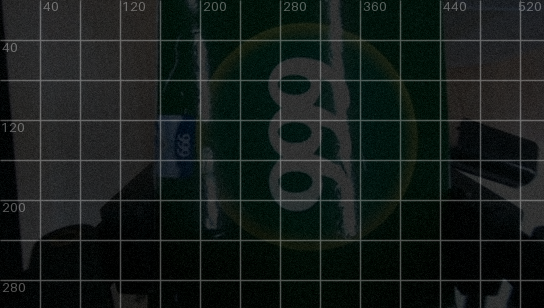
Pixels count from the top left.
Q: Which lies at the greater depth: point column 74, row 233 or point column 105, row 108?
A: point column 105, row 108
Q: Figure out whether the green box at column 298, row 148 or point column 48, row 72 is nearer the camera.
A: green box at column 298, row 148
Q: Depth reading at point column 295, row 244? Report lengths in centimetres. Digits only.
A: 7.3
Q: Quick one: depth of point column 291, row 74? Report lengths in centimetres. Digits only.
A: 7.4
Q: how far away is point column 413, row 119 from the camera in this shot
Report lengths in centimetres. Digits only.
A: 7.5
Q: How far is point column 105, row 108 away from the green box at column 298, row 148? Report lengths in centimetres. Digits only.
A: 17.5
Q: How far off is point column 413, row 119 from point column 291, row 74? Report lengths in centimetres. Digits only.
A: 3.5
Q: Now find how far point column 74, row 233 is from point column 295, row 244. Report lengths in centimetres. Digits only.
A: 5.3
